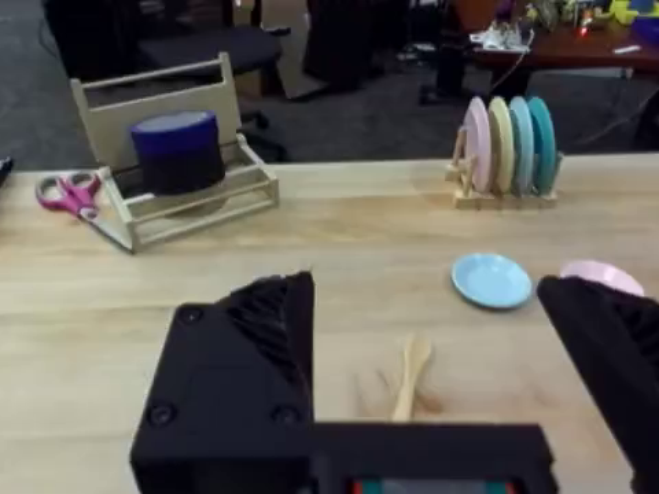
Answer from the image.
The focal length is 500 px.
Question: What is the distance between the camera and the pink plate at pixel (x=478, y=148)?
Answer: Close to 578 millimeters.

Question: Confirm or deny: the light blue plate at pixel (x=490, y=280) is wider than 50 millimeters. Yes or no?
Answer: Yes

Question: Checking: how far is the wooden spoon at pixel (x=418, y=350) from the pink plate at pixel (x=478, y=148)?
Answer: Around 260 millimeters, point to point.

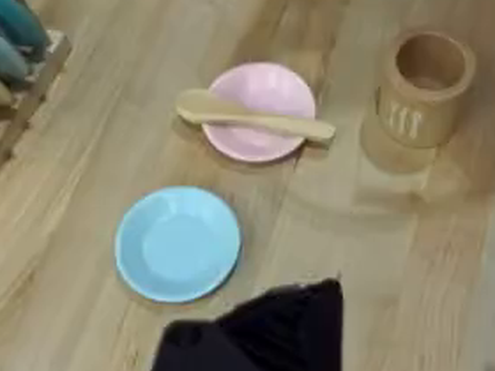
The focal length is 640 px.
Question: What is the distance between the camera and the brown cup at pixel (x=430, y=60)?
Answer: Close to 428 millimeters.

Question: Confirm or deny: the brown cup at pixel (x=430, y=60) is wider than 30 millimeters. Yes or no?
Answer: Yes

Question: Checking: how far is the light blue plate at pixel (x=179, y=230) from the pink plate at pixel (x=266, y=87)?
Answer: Around 121 millimeters, point to point.

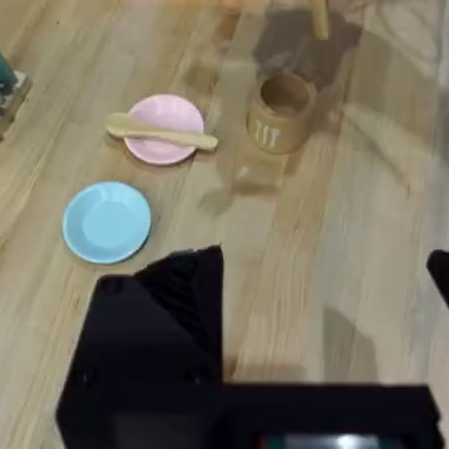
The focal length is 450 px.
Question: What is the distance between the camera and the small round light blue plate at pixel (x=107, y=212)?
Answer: Close to 420 millimeters.

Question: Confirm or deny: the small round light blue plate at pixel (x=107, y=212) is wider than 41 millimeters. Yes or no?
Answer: Yes

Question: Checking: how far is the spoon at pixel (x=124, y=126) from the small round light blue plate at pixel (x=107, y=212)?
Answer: Around 86 millimeters, point to point.

